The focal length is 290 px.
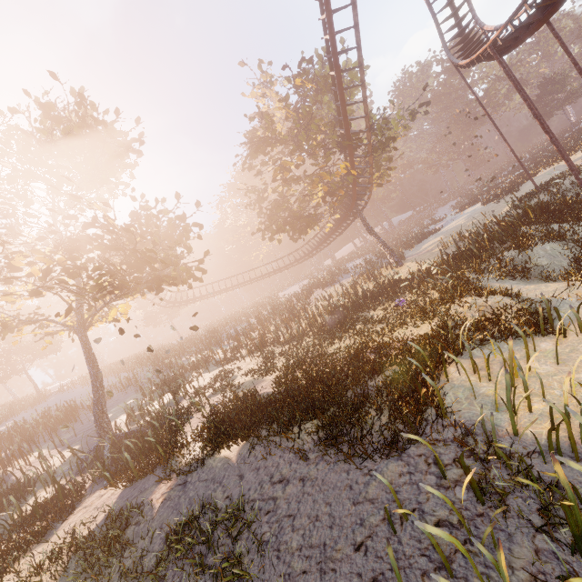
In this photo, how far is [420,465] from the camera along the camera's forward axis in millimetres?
4934

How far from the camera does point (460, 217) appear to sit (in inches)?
1358

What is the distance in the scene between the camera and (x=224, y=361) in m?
20.3

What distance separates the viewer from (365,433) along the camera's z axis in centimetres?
646

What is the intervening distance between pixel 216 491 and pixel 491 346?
829 cm

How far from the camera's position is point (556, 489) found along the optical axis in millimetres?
3449

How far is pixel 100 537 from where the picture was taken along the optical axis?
7.24 metres

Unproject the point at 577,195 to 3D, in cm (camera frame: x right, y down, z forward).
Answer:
(1728, -573, 1753)

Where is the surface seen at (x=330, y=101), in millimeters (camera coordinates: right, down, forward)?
(3118, -14945, 22938)

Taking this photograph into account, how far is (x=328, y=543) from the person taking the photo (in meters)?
4.38

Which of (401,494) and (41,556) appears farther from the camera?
(41,556)

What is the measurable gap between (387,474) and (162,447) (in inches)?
351

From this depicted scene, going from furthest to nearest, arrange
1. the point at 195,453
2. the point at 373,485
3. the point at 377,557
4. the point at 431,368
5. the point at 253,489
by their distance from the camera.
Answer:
the point at 195,453 → the point at 431,368 → the point at 253,489 → the point at 373,485 → the point at 377,557

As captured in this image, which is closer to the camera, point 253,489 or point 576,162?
point 253,489

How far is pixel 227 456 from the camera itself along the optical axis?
27.1ft

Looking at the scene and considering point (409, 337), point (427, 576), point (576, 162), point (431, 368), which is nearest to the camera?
point (427, 576)

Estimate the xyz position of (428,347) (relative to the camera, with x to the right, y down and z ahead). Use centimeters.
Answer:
(419, 173, 885)

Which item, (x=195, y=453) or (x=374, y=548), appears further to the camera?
(x=195, y=453)

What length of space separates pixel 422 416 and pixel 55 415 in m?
25.9

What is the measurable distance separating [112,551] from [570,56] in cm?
2415

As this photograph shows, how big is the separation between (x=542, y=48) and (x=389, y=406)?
285 feet

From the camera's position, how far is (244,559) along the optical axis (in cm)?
480

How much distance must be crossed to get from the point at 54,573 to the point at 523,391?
11.2m
